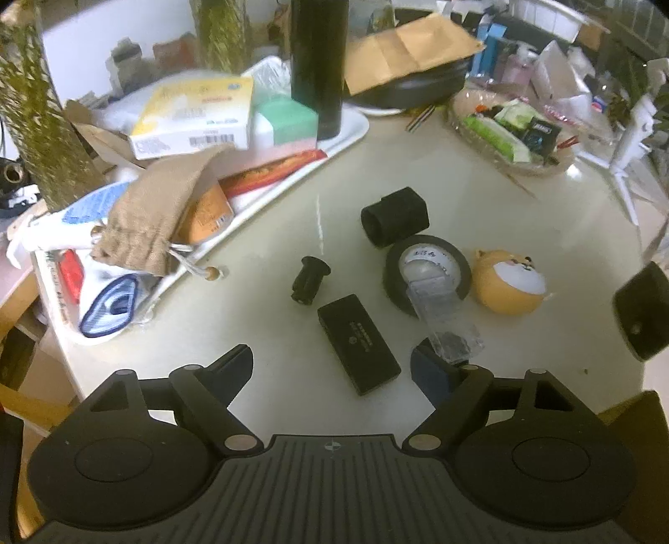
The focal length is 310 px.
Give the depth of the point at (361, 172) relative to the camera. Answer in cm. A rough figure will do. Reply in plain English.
The distance between the lens and the point at (361, 172) is 34 centimetres.

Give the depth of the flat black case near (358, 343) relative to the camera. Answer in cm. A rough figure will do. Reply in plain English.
The distance between the lens and the flat black case near (358, 343) is 21 centimetres.

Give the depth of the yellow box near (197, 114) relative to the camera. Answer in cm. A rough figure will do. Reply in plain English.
The distance between the lens and the yellow box near (197, 114) is 23 centimetres.

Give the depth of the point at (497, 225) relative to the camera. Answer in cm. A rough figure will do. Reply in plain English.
The distance between the lens and the point at (497, 225) is 30 centimetres.

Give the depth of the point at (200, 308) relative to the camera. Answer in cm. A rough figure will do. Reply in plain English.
The distance between the lens and the point at (200, 308) is 24 centimetres.

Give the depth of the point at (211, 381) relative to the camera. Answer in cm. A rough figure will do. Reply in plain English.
The distance between the lens and the point at (211, 381) is 10 centimetres.

